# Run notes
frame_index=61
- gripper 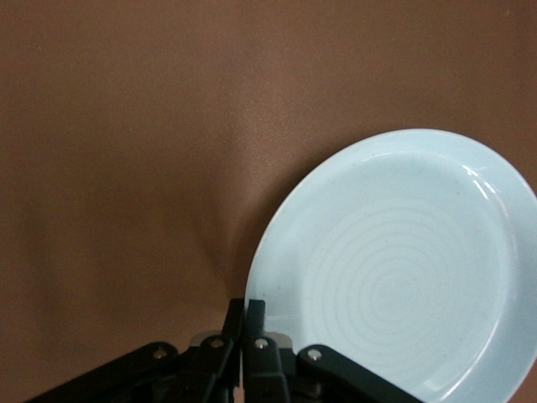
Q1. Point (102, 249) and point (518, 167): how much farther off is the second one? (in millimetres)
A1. Point (518, 167) is farther by 38 millimetres.

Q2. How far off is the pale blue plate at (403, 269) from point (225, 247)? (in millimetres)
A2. Best guess: 100 millimetres.

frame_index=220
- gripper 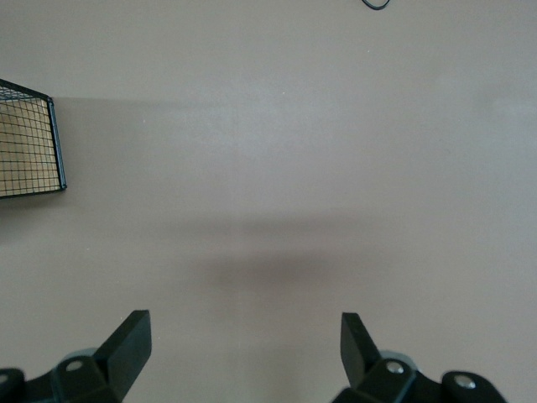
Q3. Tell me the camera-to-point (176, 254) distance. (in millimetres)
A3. About 577 millimetres.

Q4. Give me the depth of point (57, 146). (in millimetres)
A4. Its depth is about 549 millimetres.

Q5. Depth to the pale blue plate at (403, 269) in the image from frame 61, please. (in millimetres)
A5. Depth: 183 millimetres.

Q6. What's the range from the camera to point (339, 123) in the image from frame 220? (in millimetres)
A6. Close to 559 millimetres.

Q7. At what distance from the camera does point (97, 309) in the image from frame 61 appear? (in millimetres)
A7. Around 165 millimetres.

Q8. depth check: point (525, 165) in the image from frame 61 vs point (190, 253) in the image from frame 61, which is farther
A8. Point (525, 165) in the image from frame 61, it's more distant.

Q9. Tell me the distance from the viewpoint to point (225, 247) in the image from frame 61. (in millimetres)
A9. I'd estimate 173 millimetres.

